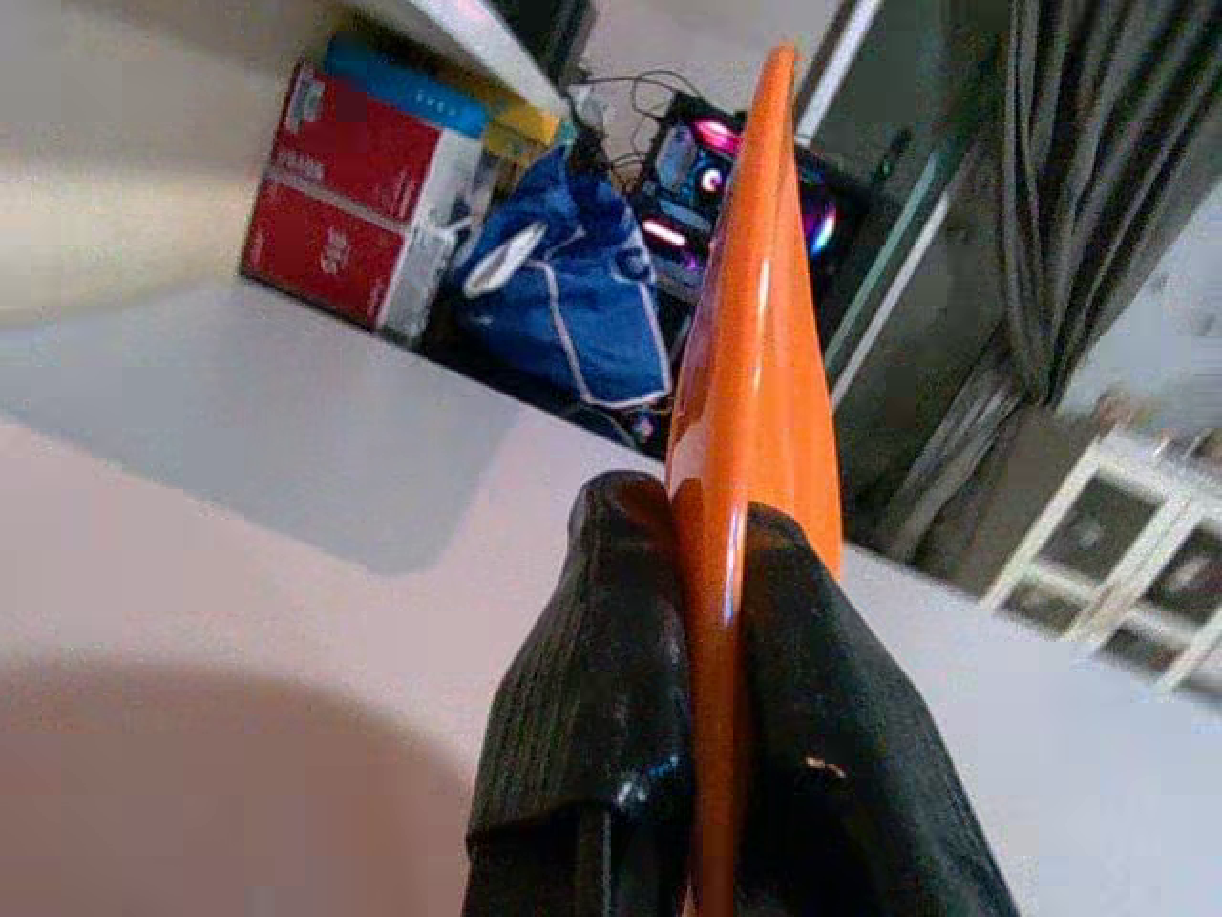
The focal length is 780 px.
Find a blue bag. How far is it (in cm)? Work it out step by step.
Pixel: (554, 281)
Opposite edges: (489, 216), (668, 367)
Span in pixels = sqrt((668 - 489)^2 + (367 - 216)^2) = 234 px
Real span: about 26.1 cm
Distance = focal length * real span / span in pixels = 780 * 26.1 / 234 = 87.0 cm
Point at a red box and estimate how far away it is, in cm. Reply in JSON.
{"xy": [405, 167], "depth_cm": 73.5}
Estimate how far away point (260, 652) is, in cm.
31.0
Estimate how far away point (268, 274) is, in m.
0.761
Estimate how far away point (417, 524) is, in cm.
45.9
